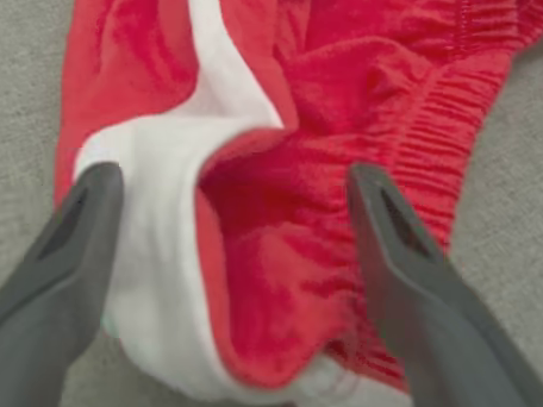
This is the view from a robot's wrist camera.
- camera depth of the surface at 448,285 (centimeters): 8.0
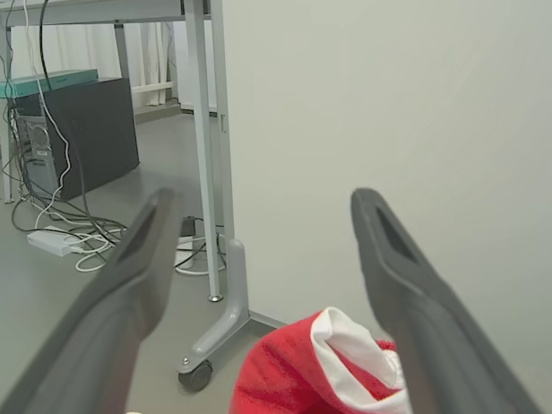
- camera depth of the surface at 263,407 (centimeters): 24.1
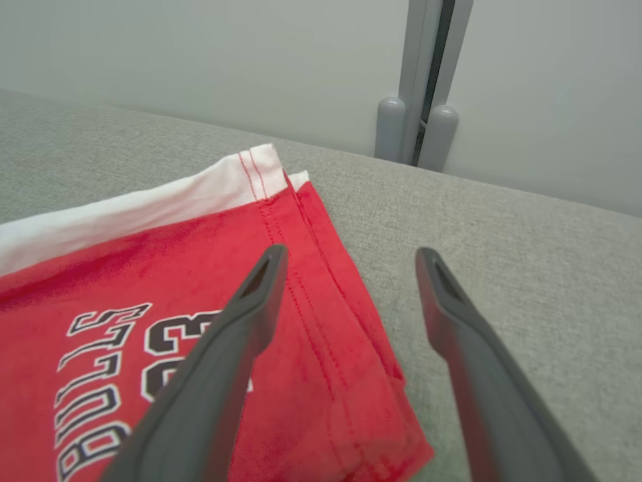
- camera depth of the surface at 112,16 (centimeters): 48.6
